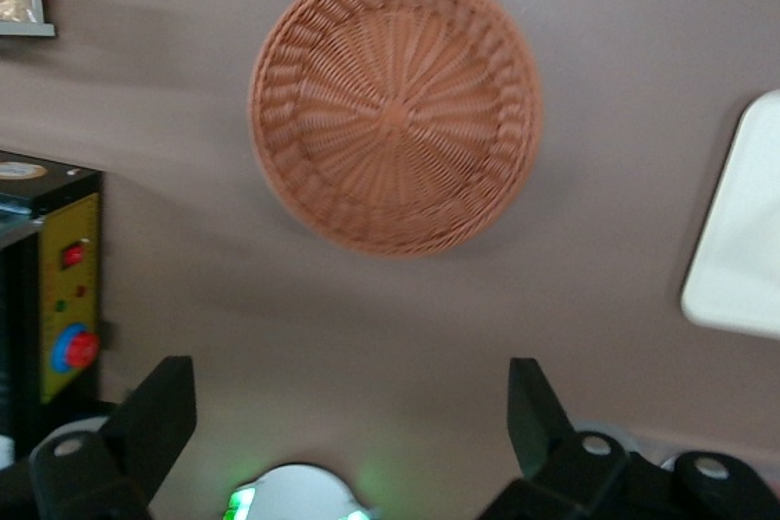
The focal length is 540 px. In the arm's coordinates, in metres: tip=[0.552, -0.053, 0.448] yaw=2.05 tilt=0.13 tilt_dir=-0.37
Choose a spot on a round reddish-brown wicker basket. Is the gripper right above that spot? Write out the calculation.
Round reddish-brown wicker basket: at (396, 107)
Going straight down, the gripper lands at: (420, 142)
Offset right in the picture ≈ -0.025 m
Offset up in the picture ≈ 0.039 m
Picture right, in the arm's axes = (cos(yaw), sin(yaw)) = (cos(2.05), sin(2.05)) = (-0.461, 0.887)
Picture up, in the arm's axes = (-sin(yaw), cos(yaw)) = (-0.887, -0.461)
Move = offset right · picture right + offset up · picture up = -0.025 · (-0.461, 0.887) + 0.039 · (-0.887, -0.461) = (-0.023, -0.040) m
Goal = tip + move = (0.552, -0.053) + (-0.023, -0.040) = (0.529, -0.093) m
Length of the move = √((-0.023)² + (-0.040)²) = 0.046 m
Lined up (within 0.02 m)? 0.046 ≥ 0.02, so no
